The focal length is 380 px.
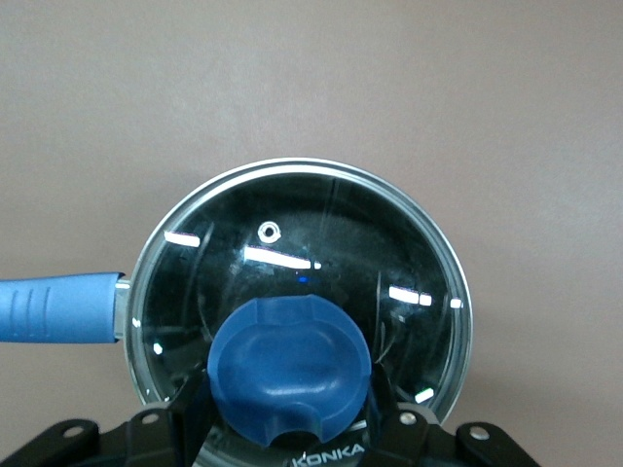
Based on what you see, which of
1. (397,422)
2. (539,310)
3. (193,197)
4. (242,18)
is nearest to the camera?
(397,422)

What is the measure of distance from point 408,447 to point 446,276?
0.308 feet

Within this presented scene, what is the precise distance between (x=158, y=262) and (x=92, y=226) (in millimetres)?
129

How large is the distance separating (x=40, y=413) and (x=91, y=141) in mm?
205

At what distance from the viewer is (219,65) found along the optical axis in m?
0.26

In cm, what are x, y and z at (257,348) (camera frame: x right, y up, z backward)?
(-2.0, -3.8, -13.0)

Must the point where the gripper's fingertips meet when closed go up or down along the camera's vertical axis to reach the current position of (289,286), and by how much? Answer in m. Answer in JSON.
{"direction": "up", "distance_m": 0.040}

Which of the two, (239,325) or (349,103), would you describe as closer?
(239,325)

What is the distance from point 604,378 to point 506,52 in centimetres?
24.7

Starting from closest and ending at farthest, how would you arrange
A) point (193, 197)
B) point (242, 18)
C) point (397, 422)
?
point (397, 422) → point (193, 197) → point (242, 18)

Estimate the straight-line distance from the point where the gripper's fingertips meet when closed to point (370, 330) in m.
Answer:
0.04

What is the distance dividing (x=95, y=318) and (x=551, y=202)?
0.29m

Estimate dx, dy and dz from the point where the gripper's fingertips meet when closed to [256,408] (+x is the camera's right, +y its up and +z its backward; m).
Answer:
(-0.009, 0.004, 0.036)

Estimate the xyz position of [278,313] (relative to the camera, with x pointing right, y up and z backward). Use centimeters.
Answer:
(-1.2, -2.7, -13.2)

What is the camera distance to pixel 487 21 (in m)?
0.25

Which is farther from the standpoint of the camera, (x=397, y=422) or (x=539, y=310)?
(x=539, y=310)

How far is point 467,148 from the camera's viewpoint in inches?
10.30

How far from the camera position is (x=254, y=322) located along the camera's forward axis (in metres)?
0.13

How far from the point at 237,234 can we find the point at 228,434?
8.6cm

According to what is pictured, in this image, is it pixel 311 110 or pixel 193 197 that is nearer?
pixel 193 197

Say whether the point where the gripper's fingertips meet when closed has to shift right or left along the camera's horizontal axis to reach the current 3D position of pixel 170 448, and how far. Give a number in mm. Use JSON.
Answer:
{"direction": "left", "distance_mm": 25}

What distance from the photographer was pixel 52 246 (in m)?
0.27

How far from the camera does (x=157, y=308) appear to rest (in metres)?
0.17

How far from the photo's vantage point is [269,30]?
25.3cm

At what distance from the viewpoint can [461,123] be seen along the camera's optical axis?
0.26 meters

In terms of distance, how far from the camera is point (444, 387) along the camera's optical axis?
0.18 m

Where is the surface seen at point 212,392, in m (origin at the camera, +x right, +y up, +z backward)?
(-0.035, -0.054, -0.130)
